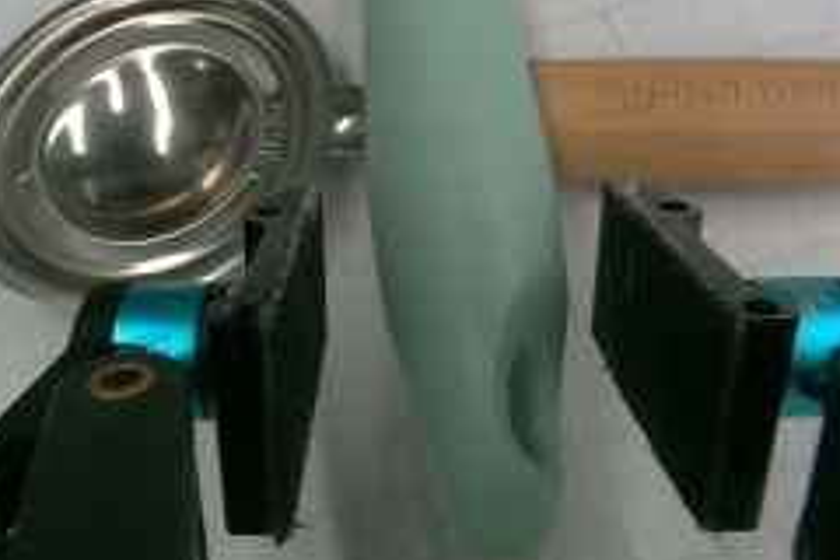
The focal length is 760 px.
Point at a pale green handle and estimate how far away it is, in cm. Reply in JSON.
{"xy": [456, 152], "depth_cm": 8.2}
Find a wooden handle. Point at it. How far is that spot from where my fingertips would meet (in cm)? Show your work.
Where the fingertips would meet: pixel (445, 262), depth ≈ 11.2 cm
Wooden handle: pixel (782, 120), depth ≈ 11.8 cm
Forward = object depth − fingertip depth = 11.8 − 11.2 = 0.6 cm
Right of the fingertips ≈ 5.3 cm
Down from the fingertips ≈ -2.2 cm
Distance = √(forward² + right² + down²) = √(0.6² + 5.3² + (-2.2)²) = 5.8 cm
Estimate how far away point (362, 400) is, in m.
0.13
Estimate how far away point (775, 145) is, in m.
0.12
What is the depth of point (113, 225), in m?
0.14
